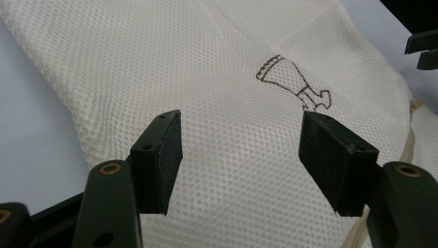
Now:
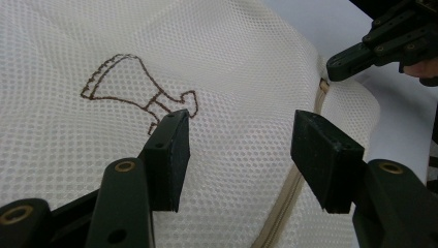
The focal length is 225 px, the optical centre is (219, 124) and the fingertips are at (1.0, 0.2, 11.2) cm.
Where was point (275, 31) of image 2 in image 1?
[372, 61]
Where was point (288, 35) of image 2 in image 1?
[383, 66]
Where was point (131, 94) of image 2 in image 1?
[288, 83]
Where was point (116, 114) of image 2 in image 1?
[279, 94]
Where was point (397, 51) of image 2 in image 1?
out of view
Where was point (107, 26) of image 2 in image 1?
[265, 33]
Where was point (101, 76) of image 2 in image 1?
[269, 67]
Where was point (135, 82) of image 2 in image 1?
[292, 76]
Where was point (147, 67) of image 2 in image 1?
[298, 67]
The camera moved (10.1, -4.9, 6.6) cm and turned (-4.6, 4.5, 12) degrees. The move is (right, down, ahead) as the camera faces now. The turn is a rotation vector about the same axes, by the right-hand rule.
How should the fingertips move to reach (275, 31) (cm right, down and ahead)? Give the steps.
Match in image 1: (372, 61)
Lens distortion: small
With the camera's turn undone = (372, 61) rotated by (4.6, -4.5, -12) degrees = (334, 16)
Shift in x = 334 − 275 = 59 px
Pixels from centre = 334 − 219 = 115 px
Depth = (focal length × move right − pixels from centre × move ahead) ÷ shift = (225 × 10.1 − 115 × 6.6) ÷ 59 = (2272.5 − 759) ÷ 59 = 1513.5 ÷ 59 = 25.7 cm
Right of the camera = (x − centre x) × depth ÷ focal length = (275 − 219) × 25.7 ÷ 225 = 6.4 cm
Down from the camera = (y − centre y) × depth ÷ focal length = (31 − 124) × 25.7 ÷ 225 = -10.6 cm
From the fingertips = (right, down, depth) − fingertips = (6.4, -10.6, 25.7) − (1.0, 0.2, 11.2) = (5.4, -10.8, 14.5) cm
If I closed now, would that point be between the fingertips? no
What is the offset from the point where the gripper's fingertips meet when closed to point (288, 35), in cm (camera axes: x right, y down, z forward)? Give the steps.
Match in image 1: (383, 66)
Lens distortion: small
With the camera's turn undone = (383, 66) rotated by (4.6, -4.5, -12) degrees = (345, 19)
Shift in x = 345 − 288 = 57 px
Pixels from centre = 345 − 219 = 126 px
Depth = (focal length × move right − pixels from centre × move ahead) ÷ shift = (225 × 10.1 − 126 × 6.6) ÷ 57 = (2272.5 − 831.6) ÷ 57 = 1440.9 ÷ 57 = 25.3 cm
Right of the camera = (x − centre x) × depth ÷ focal length = (288 − 219) × 25.3 ÷ 225 = 7.8 cm
Down from the camera = (y − centre y) × depth ÷ focal length = (35 − 124) × 25.3 ÷ 225 = -10.0 cm
From the fingertips = (right, down, depth) − fingertips = (7.8, -10.0, 25.3) − (1.0, 0.2, 11.2) = (6.8, -10.2, 14.1) cm
If I closed now, would that point be between the fingertips? no
